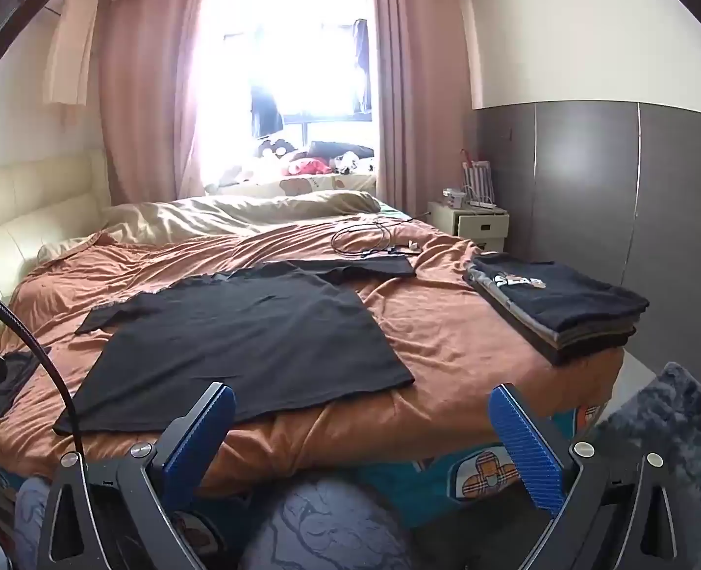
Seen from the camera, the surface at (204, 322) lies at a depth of 21.0 inches.
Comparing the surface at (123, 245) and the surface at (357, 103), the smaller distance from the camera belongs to the surface at (123, 245).
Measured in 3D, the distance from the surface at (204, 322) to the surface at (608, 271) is 64.1 inches.
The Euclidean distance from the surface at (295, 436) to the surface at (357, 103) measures 101.6 inches.
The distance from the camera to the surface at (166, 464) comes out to 2.6 inches.
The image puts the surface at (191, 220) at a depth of 48.1 inches.
